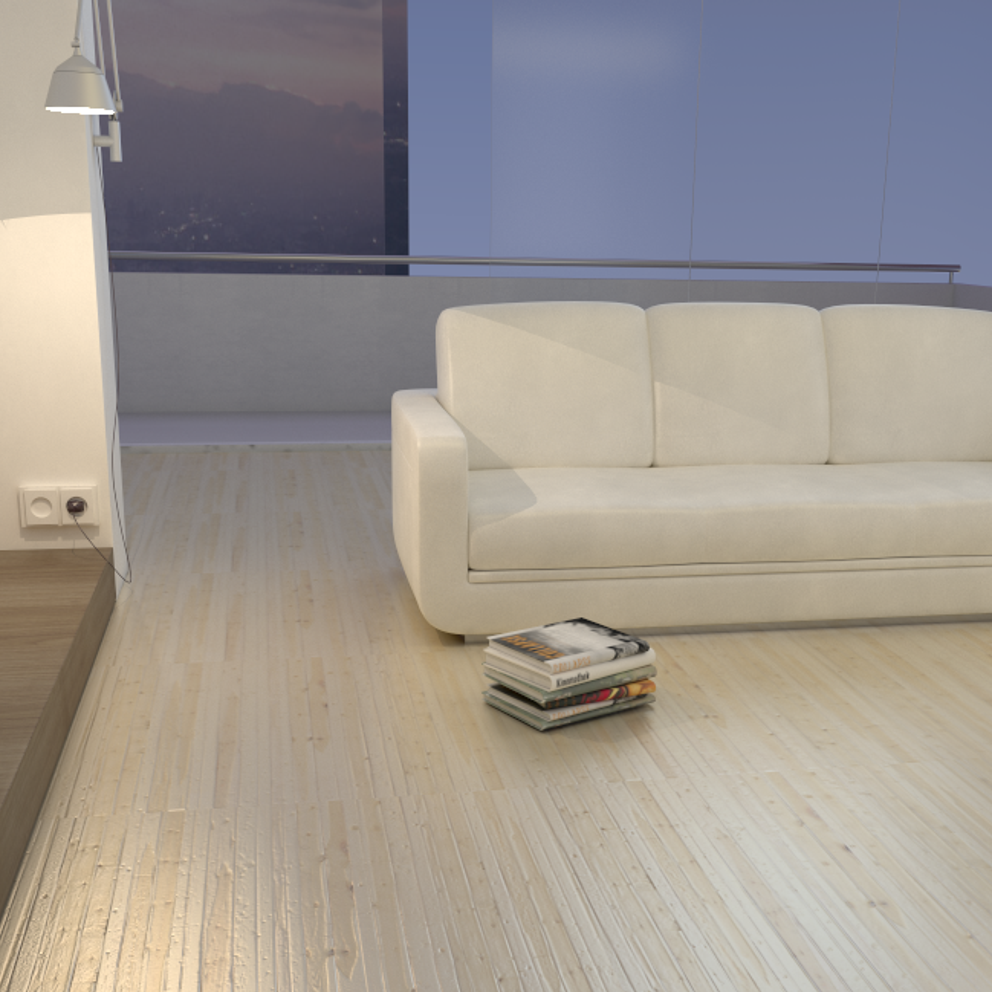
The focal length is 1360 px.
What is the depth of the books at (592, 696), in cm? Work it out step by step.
Edges: (542, 709), (655, 684)
Real size: about 27.3 cm
Size in the image = sqrt((655 - 542)^2 + (709 - 684)^2) = 116 px
Distance = focal length * real size / size in the image = 1360 * 27.3 / 116 = 320.1 cm
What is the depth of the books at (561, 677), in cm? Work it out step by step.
Edges: (483, 662), (653, 663)
Real size: about 39.4 cm
Size in the image = sqrt((653 - 483)^2 + (663 - 662)^2) = 170 px
Distance = focal length * real size / size in the image = 1360 * 39.4 / 170 = 315.2 cm
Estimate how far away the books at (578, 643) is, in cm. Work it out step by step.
Edges: (488, 640), (648, 650)
Real size: about 37.3 cm
Size in the image = sqrt((648 - 488)^2 + (650 - 640)^2) = 160 px
Distance = focal length * real size / size in the image = 1360 * 37.3 / 160 = 317.0 cm
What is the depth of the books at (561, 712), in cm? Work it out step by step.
Edges: (483, 694), (653, 698)
Real size: about 39.8 cm
Size in the image = sqrt((653 - 483)^2 + (698 - 694)^2) = 170 px
Distance = focal length * real size / size in the image = 1360 * 39.8 / 170 = 318.4 cm
